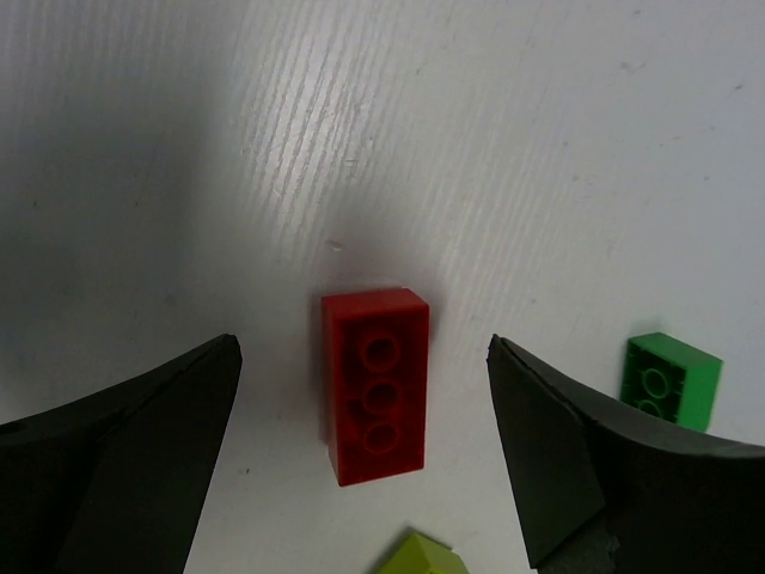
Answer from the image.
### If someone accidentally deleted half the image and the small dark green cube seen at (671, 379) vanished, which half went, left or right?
right

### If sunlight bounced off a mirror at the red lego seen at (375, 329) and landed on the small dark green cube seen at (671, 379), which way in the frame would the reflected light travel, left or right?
right

